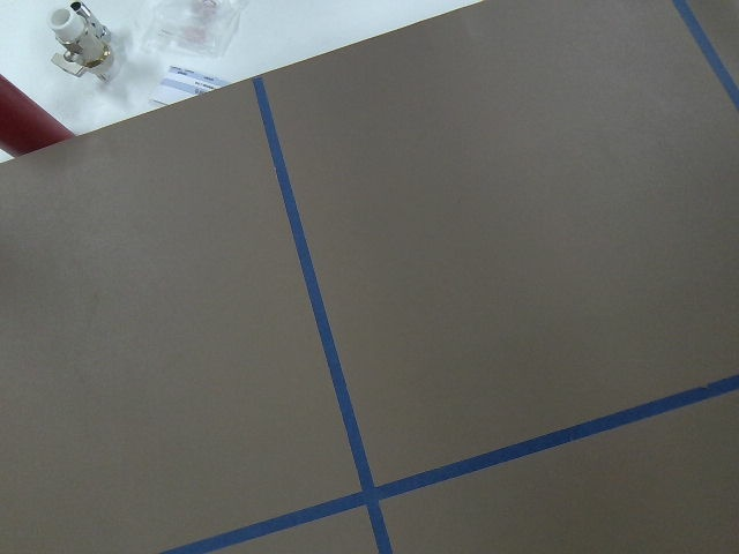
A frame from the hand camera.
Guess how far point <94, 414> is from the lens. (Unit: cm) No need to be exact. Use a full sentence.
The z-distance from the camera to point <94, 414> is 46 centimeters.
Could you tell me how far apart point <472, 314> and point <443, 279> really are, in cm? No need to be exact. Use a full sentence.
Point <472, 314> and point <443, 279> sit about 4 centimeters from each other.
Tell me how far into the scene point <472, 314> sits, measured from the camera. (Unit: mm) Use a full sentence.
Point <472, 314> is at a depth of 444 millimeters.
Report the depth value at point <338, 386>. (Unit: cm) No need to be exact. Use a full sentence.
The estimated depth of point <338, 386> from the camera is 44 centimeters.
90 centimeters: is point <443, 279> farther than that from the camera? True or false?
False
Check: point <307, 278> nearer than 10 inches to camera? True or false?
False
